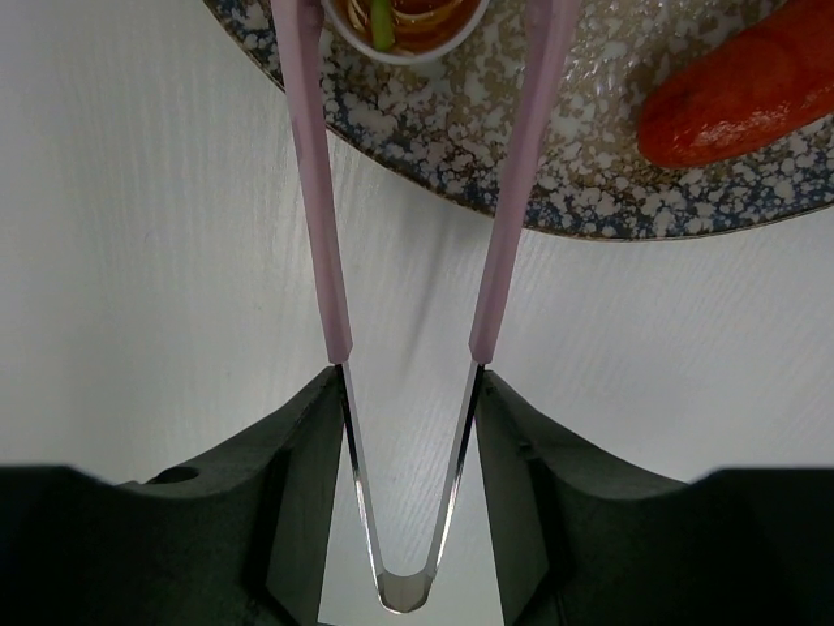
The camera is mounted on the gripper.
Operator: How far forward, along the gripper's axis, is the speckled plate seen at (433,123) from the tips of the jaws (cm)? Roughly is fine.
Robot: roughly 6 cm
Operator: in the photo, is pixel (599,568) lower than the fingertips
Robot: yes
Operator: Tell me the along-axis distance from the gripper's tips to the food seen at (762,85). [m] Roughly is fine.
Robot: roughly 0.04 m
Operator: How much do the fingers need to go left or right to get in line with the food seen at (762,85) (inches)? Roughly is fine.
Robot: 3 in right
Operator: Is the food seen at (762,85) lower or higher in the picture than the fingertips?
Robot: higher
